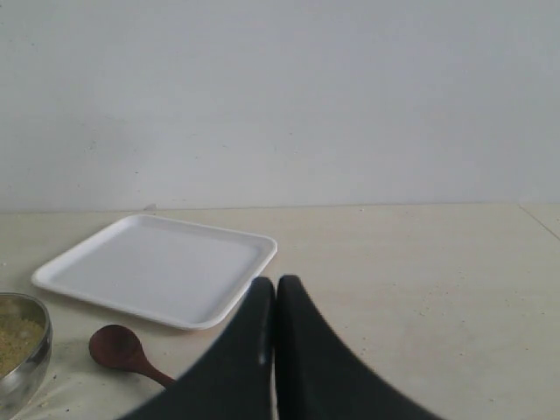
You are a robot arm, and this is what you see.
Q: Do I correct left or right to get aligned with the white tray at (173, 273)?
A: left
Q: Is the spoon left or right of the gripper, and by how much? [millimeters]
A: 148 left
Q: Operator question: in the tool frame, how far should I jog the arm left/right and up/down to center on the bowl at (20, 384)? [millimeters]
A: 192 left; 178 down
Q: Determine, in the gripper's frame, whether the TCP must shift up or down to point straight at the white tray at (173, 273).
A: down
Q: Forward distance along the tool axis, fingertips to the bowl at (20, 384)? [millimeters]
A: 157
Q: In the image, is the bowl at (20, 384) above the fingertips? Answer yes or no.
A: No
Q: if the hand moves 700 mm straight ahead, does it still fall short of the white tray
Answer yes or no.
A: No
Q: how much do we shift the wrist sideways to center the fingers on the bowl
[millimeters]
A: 192 left
